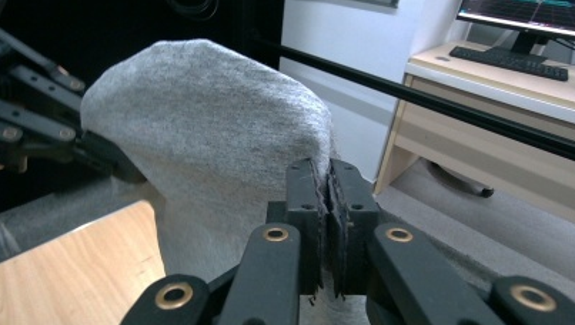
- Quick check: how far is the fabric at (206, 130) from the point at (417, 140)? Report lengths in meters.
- 1.413 meters
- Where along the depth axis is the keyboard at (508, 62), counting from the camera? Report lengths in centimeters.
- 125.6 centimeters
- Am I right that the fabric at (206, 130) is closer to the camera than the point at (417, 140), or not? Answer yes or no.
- yes
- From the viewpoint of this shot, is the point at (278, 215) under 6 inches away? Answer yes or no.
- yes
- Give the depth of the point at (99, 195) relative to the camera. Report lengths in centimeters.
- 149.4 centimeters
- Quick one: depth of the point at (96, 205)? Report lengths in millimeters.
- 1441 millimeters
